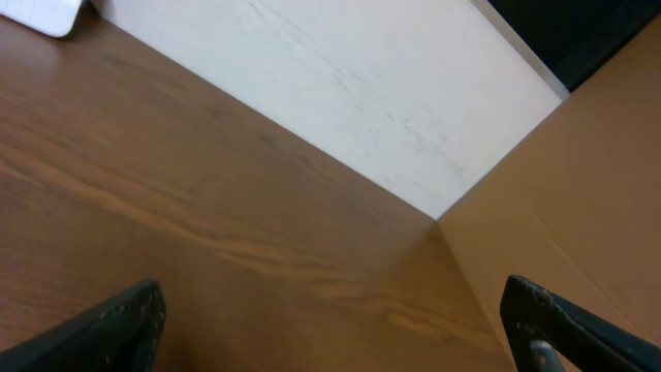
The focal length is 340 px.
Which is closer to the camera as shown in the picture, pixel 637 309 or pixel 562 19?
pixel 637 309

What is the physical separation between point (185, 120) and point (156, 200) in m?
0.159

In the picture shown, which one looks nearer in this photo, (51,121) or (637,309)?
(51,121)

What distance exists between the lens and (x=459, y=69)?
1.940 feet

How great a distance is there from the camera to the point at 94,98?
0.352 metres

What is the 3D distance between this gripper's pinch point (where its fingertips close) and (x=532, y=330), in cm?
5.1

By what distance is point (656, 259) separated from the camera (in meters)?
0.427

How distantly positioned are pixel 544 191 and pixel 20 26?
2.557 ft

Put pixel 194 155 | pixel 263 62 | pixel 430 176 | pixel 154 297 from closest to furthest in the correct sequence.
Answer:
pixel 154 297, pixel 194 155, pixel 263 62, pixel 430 176

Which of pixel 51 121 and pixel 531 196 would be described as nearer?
pixel 51 121

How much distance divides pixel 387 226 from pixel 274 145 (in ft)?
0.777

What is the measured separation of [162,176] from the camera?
334 mm

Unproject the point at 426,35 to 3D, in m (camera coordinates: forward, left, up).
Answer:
(0.555, -0.164, 0.248)

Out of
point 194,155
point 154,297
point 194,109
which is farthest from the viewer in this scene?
point 194,109

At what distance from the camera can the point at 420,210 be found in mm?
753

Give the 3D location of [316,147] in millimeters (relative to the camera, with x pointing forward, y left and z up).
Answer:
(640, 21, 71)

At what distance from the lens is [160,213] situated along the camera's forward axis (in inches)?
11.75

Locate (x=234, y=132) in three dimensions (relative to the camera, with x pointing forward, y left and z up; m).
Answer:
(0.485, 0.134, 0.075)

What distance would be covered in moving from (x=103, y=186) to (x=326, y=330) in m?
0.237

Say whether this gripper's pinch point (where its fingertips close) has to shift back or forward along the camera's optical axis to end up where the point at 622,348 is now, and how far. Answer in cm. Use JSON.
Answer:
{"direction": "back", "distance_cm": 3.4}

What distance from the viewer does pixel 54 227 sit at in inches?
9.13

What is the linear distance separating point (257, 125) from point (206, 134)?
126 millimetres

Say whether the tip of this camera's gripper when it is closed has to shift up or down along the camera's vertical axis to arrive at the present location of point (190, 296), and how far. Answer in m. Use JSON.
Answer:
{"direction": "down", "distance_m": 0.052}

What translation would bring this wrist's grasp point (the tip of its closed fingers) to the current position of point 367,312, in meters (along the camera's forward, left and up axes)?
(0.284, -0.045, -0.110)

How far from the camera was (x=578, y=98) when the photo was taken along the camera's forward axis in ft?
2.052

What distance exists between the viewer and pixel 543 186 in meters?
0.599

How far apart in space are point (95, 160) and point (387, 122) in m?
0.475
